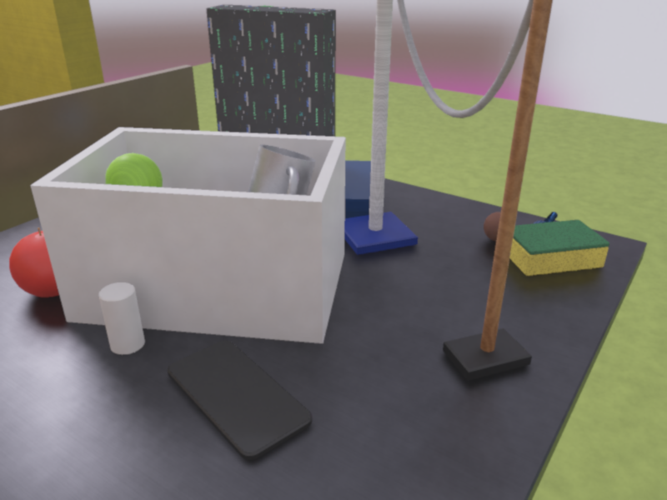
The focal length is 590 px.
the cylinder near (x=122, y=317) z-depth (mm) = 605
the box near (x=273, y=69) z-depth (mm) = 931
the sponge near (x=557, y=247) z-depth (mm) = 760
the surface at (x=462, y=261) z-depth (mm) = 805
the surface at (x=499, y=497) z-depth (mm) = 471
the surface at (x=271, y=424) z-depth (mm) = 529
